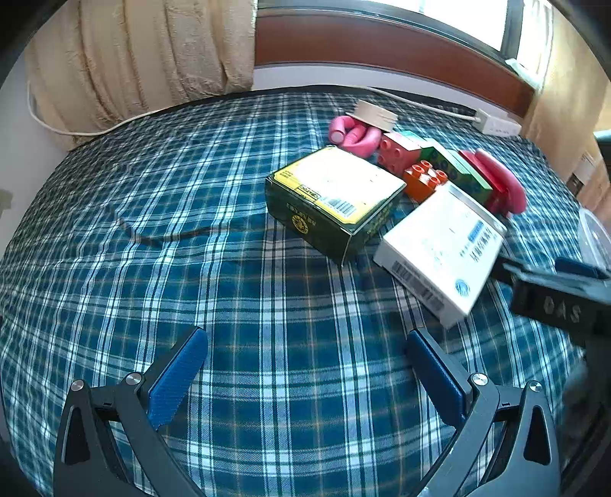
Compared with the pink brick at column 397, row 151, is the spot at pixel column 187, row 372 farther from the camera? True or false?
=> False.
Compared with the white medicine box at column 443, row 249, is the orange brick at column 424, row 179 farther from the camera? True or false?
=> True.
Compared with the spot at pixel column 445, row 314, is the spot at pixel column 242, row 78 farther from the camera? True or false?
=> True.
